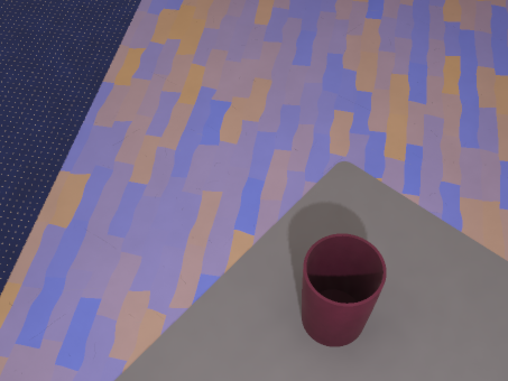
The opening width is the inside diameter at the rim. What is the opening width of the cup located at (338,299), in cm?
6 cm.

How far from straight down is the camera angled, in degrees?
37 deg.

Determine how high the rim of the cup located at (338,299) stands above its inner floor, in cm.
9 cm.

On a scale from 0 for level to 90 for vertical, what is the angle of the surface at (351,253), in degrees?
88 deg.

